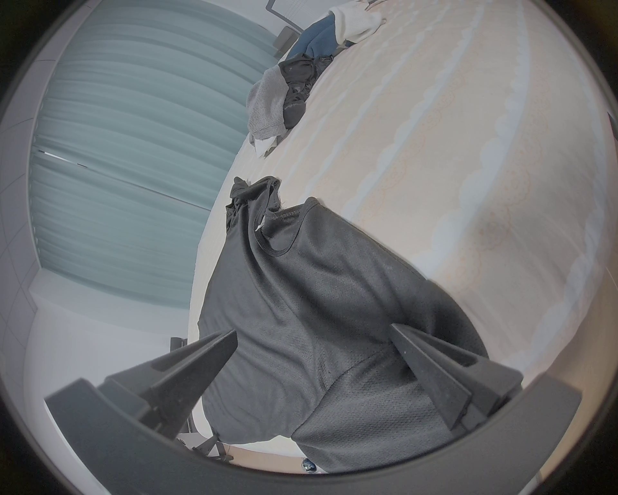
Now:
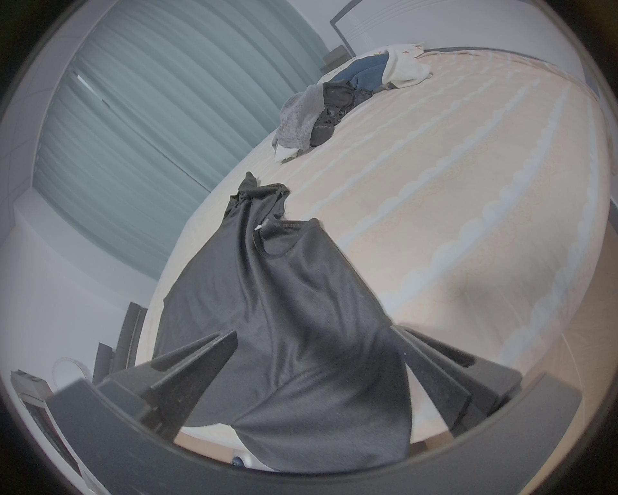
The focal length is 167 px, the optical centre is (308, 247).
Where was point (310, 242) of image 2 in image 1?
[314, 223]
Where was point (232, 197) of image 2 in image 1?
[227, 207]
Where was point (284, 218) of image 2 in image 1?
[281, 208]
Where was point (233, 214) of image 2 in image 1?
[234, 223]
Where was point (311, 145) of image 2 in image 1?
[287, 128]
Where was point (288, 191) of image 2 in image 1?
[278, 181]
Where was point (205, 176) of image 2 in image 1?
[200, 197]
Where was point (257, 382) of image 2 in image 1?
[299, 389]
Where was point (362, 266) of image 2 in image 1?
[379, 232]
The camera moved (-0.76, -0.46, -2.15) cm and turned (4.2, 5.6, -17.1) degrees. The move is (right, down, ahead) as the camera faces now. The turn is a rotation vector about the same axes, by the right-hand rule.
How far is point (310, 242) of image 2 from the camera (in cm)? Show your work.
Same point in image 1: (314, 223)
Lens distortion: small
With the camera's turn undone = (314, 223) rotated by (-4.2, -5.6, 17.1) degrees = (303, 236)
Shift in x = 303 - 310 = -7 px, too small to triangulate
Depth ~ 18.6 cm
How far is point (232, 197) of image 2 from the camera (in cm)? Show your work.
Same point in image 1: (227, 207)
Lens distortion: too large to triangulate
Depth ~ 41.1 cm
